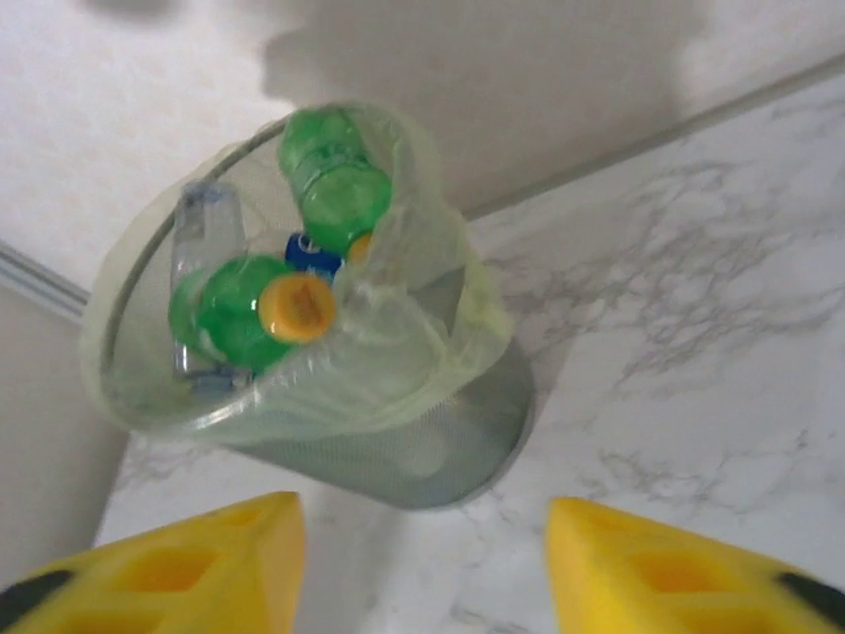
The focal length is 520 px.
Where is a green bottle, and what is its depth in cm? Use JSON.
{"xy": [341, 192], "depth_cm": 30.4}
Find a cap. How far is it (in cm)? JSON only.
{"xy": [297, 303], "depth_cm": 23.2}
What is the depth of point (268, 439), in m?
0.299
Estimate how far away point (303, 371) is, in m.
0.256
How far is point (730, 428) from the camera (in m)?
0.400
